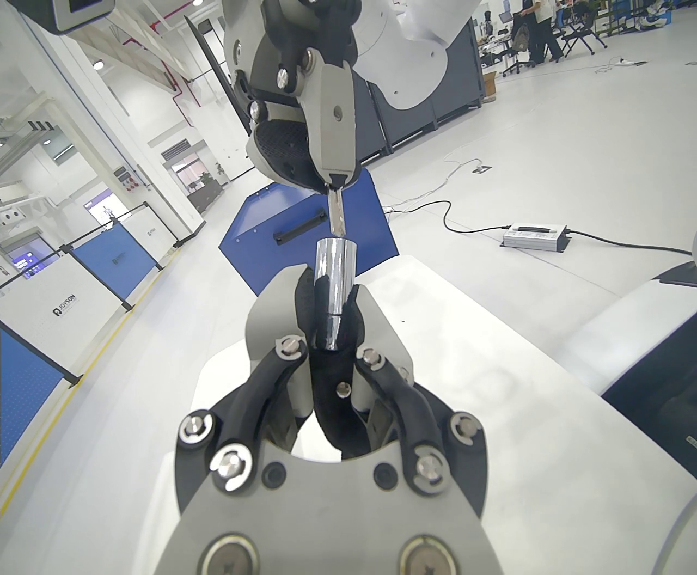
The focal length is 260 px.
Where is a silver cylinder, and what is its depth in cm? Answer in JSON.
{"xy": [335, 262], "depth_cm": 11.6}
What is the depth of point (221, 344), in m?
1.880
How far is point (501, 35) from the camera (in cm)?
482.5
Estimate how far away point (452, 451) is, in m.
0.067
